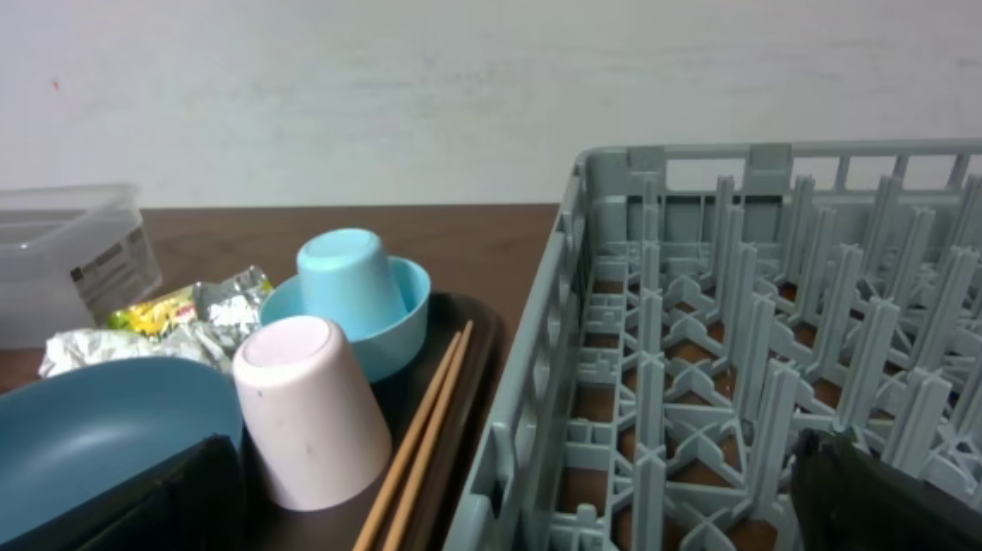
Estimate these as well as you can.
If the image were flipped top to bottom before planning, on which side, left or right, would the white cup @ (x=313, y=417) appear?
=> left
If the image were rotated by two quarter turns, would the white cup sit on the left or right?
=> right
